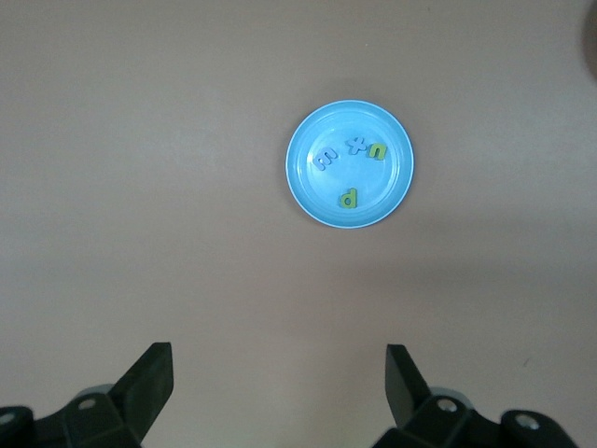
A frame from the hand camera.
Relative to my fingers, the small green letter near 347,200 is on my right.
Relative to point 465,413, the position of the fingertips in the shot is higher.
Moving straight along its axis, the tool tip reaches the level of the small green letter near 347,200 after 43.3 cm.
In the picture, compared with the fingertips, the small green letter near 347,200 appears higher.
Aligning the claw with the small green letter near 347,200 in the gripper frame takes 8.4 cm right and 7.0 cm up.
